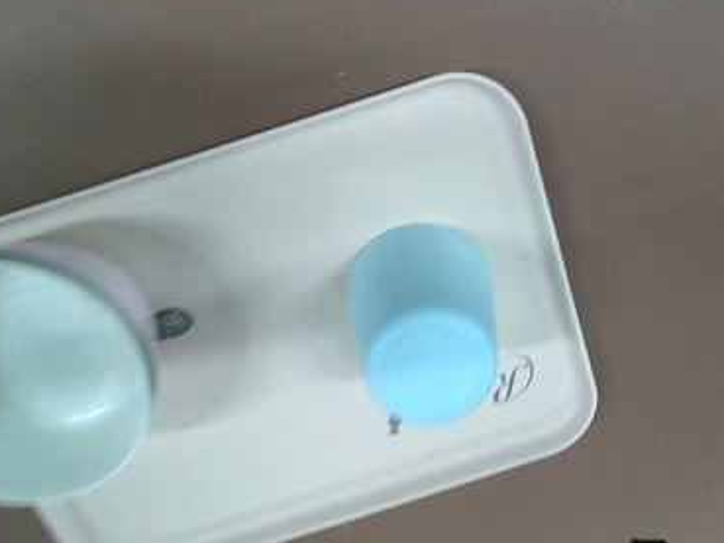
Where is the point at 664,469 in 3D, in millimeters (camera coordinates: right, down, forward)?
(182, 120, 439)

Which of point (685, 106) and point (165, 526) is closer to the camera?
point (685, 106)

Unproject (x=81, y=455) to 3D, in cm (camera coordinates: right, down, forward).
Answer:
(-13.5, 9.0, 38.7)

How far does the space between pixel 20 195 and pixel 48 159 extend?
0.89 inches

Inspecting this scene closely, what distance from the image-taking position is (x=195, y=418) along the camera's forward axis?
422 millimetres

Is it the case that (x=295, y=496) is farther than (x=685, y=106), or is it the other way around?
(x=295, y=496)

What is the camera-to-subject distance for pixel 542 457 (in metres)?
0.435

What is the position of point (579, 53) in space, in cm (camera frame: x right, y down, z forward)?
(10.3, -10.3, 35.0)

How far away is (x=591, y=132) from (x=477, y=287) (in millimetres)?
98

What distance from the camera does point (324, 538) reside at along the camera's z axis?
1.491 ft

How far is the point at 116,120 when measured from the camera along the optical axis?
1.193 ft

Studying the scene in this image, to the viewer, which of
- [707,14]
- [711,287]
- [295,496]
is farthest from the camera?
[295,496]

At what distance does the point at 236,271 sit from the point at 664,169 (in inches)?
8.74

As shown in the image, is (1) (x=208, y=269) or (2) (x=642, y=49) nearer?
(2) (x=642, y=49)

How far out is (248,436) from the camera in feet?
1.400

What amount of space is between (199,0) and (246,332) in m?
0.162

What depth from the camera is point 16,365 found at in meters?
0.394

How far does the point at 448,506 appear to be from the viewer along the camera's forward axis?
1.468ft

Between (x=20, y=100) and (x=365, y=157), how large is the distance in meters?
0.156

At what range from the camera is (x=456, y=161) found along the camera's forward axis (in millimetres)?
368

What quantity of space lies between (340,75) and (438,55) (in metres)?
0.046

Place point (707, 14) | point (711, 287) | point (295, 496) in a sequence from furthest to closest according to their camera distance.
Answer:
point (295, 496) > point (711, 287) > point (707, 14)

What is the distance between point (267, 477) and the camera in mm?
437
